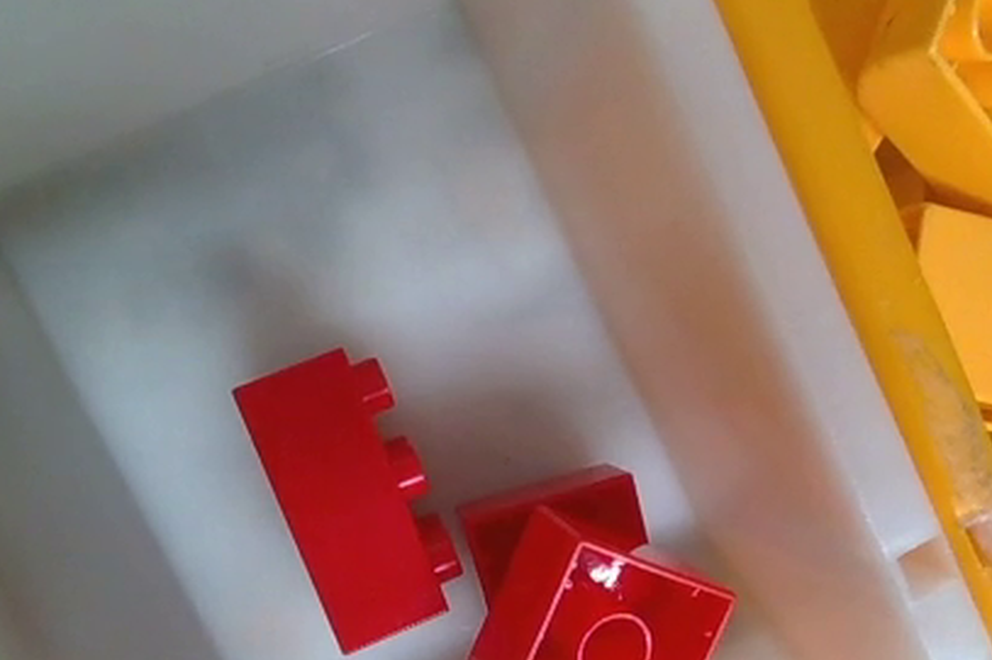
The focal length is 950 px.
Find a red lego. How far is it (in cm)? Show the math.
Position in the image: (349, 483)
Edge pixels: (300, 364), (410, 627)
Span in the image = sqrt((410 - 300)^2 + (627 - 364)^2) = 285 px
True span ≈ 4.7 cm
Depth = focal length * true span / span in the image = 950 * 4.7 / 285 = 15.7 cm
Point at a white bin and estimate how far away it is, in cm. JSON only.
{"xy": [127, 122], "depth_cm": 16.5}
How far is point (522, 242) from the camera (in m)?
0.189
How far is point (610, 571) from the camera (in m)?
0.157
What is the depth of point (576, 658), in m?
0.156
